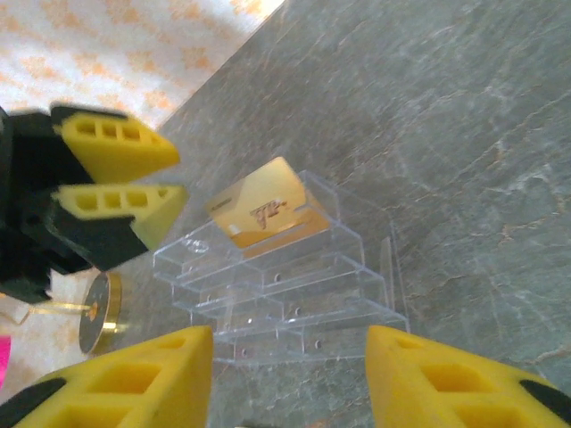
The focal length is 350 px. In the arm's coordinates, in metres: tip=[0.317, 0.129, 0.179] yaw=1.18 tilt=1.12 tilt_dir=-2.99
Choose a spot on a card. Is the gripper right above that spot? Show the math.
Card: pixel (263, 214)
Spot straight below the gripper: (501, 355)
Offset right in the picture: about -0.106 m
Offset up in the picture: about 0.094 m
Picture right, in the arm's axes = (cos(yaw), sin(yaw)) = (cos(1.18), sin(1.18)) = (0.381, 0.925)
Picture up, in the arm's axes = (-sin(yaw), cos(yaw)) = (-0.925, 0.381)
Move = offset right * picture right + offset up * picture up = -0.106 * (0.381, 0.925) + 0.094 * (-0.925, 0.381) = (-0.127, -0.062) m
Target = tip + move = (0.317, 0.129) + (-0.127, -0.062) = (0.190, 0.067) m
Distance to move = sqrt((-0.127)^2 + (-0.062)^2) = 0.141 m
Lined up (within 0.02 m)? 0.141 >= 0.02, so no
